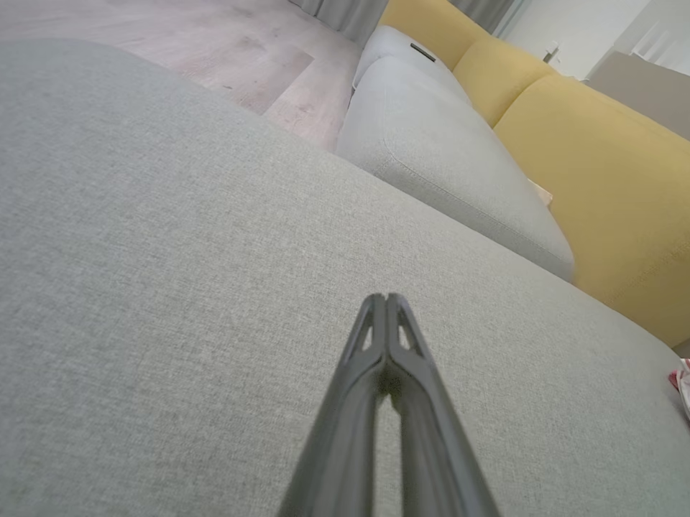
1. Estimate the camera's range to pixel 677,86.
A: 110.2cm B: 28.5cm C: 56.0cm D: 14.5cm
A
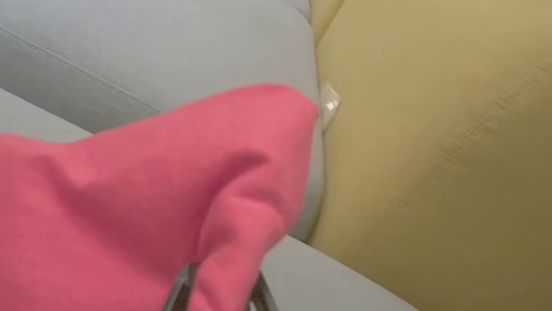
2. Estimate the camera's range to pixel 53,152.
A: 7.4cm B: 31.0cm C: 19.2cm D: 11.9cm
D
